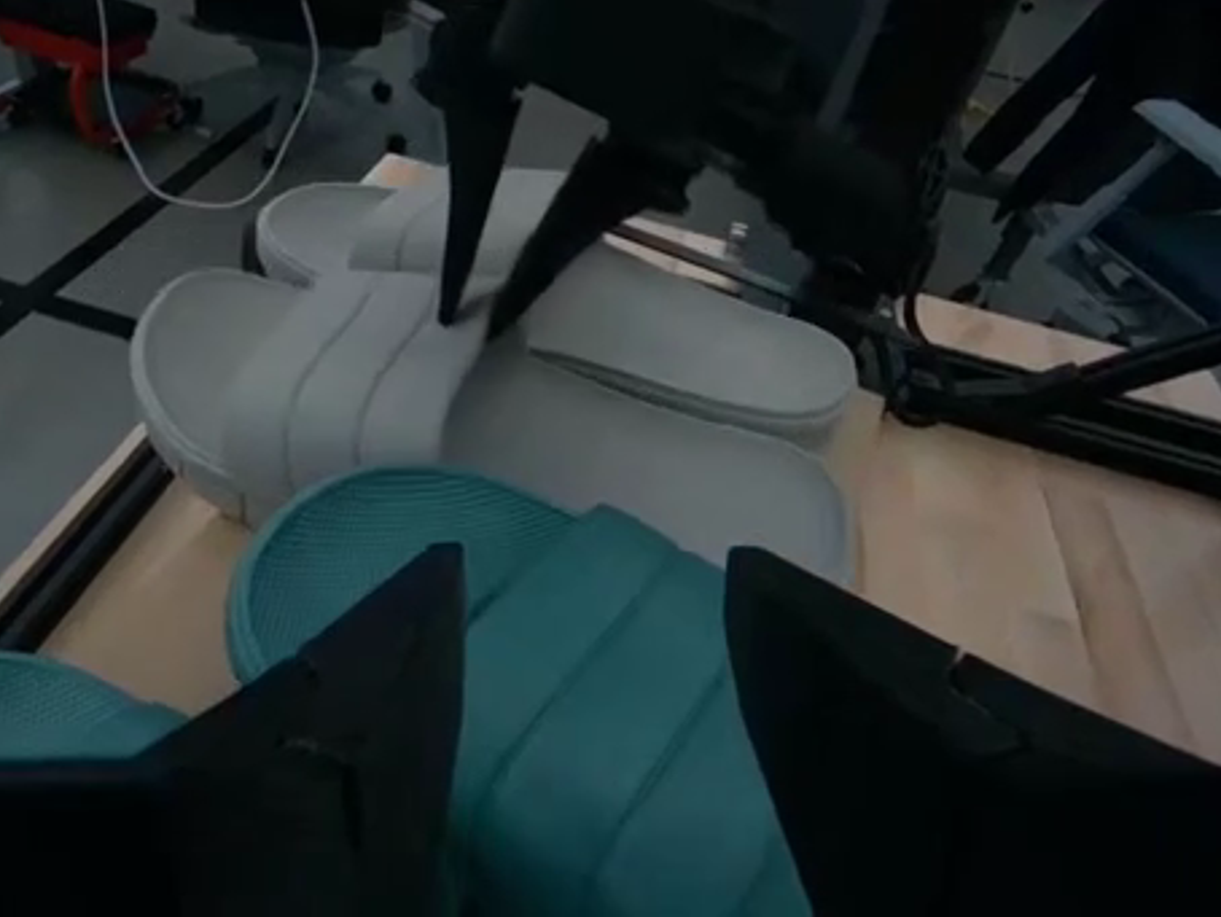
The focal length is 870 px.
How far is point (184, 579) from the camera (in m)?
0.45
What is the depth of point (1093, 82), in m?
1.95
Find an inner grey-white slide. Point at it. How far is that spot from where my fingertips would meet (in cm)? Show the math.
Where the fingertips would meet: at (597, 592), depth ≈ 11.0 cm
Inner grey-white slide: at (305, 383), depth ≈ 27.1 cm
Ahead = object depth − fingertip depth = 27.1 − 11.0 = 16.1 cm
Right of the fingertips ≈ -7.6 cm
Down from the fingertips ≈ -3.7 cm
Straight-line distance = √(ahead² + right² + down²) = √(16.1² + (-7.6)² + (-3.7)²) = 18.2 cm
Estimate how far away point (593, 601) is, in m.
0.21
